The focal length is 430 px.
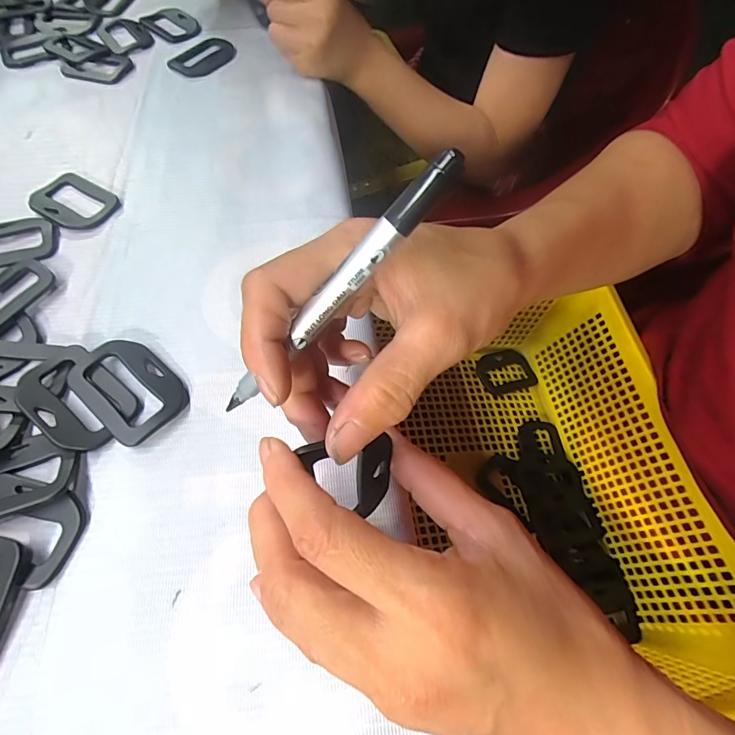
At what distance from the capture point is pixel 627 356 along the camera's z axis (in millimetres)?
355

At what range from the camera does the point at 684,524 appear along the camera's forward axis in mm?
317

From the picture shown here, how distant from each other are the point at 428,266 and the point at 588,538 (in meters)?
0.309

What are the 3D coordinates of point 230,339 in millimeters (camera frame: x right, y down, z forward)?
(-81, -17, 248)

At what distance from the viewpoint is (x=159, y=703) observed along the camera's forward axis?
168 millimetres

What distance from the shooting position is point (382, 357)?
0.492 ft

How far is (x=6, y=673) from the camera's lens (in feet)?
0.561

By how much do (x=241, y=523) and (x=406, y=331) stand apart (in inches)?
4.84

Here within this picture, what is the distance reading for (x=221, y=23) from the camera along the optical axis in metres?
0.410

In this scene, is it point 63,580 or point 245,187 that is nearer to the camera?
point 63,580

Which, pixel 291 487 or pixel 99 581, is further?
pixel 99 581

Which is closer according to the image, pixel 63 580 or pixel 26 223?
pixel 63 580

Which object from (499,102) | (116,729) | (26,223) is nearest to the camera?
(116,729)

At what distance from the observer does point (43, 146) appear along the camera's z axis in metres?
0.322

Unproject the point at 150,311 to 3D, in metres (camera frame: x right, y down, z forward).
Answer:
(-0.134, -0.035, 0.255)

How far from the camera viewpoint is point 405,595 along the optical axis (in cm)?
12.1

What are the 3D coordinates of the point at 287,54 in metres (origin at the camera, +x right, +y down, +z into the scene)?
(-0.070, -0.271, 0.354)

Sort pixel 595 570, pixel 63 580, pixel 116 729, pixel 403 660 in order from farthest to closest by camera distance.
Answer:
pixel 595 570, pixel 63 580, pixel 116 729, pixel 403 660

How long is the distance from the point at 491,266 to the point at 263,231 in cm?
18.4

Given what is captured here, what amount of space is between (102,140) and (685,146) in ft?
1.342

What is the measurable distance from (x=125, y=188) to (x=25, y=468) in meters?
0.206

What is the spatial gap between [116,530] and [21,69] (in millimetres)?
435

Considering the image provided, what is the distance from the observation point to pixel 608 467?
36.6 centimetres
